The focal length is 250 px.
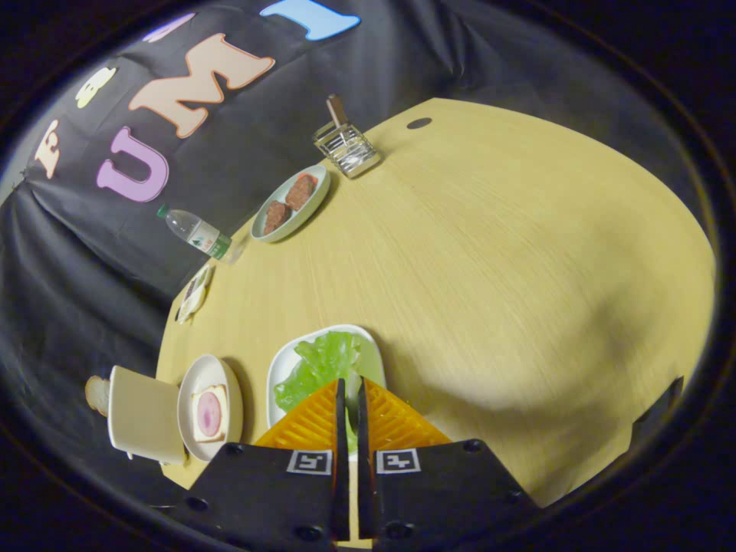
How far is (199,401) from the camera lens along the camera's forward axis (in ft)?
0.968

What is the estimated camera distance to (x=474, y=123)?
326 mm

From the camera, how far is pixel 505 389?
0.135 meters

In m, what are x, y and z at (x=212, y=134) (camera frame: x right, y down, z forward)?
(-0.471, -0.515, 0.547)

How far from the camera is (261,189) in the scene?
73.6 cm

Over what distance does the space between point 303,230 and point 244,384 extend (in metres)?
0.301

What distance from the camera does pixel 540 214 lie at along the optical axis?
7.43 inches

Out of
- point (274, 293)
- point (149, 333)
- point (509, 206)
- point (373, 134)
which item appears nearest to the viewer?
point (509, 206)

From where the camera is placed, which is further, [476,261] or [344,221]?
[344,221]

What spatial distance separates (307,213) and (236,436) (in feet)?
1.326

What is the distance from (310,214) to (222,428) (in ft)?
1.371

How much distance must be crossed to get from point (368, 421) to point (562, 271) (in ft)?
0.597

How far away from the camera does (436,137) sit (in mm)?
362

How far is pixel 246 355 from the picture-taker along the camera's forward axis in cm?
31.3

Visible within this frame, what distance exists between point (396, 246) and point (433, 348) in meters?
0.135

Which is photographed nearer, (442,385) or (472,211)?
(442,385)

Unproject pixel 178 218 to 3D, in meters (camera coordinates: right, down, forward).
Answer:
(-0.420, -0.153, 0.431)

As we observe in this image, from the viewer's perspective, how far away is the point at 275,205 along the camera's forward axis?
0.535 metres

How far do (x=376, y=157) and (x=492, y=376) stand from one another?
40.9 cm

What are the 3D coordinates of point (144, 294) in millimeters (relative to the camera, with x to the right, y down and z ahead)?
(-988, 78, 784)

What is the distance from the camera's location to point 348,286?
0.278 m

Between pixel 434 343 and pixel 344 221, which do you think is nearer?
pixel 434 343

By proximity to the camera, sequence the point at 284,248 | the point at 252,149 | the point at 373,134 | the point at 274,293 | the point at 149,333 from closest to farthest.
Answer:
the point at 274,293 < the point at 284,248 < the point at 373,134 < the point at 252,149 < the point at 149,333
